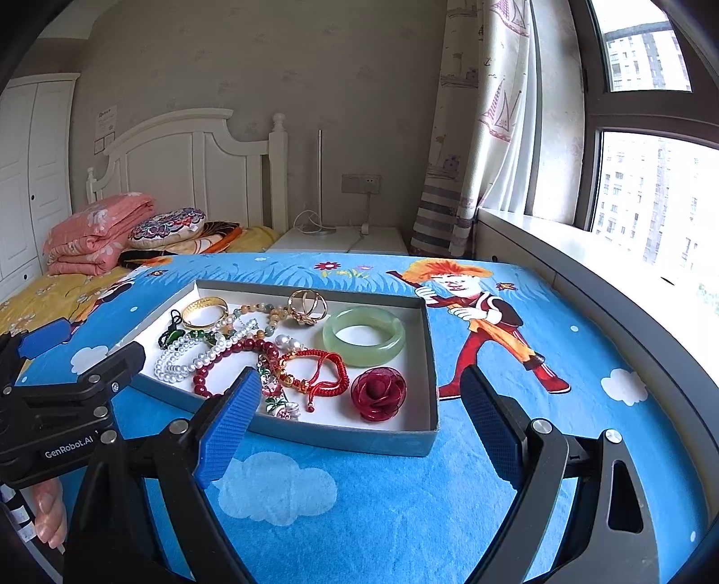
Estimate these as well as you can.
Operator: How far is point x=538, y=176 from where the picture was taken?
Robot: 70.0 centimetres
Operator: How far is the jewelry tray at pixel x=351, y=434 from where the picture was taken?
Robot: 15.1 centimetres
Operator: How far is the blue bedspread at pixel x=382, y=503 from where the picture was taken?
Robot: 13.0 centimetres
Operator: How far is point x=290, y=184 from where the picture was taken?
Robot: 119.9 centimetres
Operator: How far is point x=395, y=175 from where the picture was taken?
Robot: 118.5 centimetres
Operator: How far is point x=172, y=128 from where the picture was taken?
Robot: 99.9 centimetres
